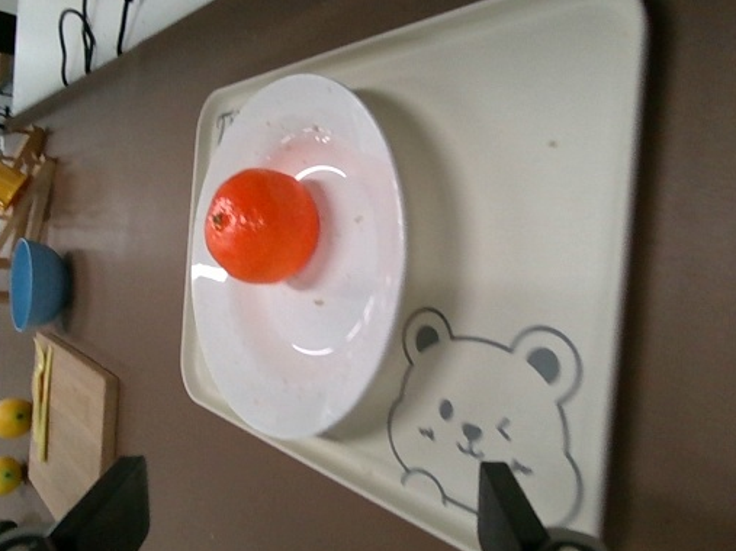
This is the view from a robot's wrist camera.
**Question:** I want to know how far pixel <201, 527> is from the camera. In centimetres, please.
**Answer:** That's 48.3 cm.

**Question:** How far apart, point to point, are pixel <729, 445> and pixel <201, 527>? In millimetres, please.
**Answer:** roughly 422 mm

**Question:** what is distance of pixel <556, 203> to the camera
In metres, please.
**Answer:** About 0.251 m from the camera.

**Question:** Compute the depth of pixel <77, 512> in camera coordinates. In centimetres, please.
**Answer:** Its depth is about 11.9 cm.

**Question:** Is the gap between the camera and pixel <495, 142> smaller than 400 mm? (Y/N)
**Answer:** Y

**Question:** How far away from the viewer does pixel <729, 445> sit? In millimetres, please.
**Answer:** Pixel <729, 445> sits about 203 mm away.

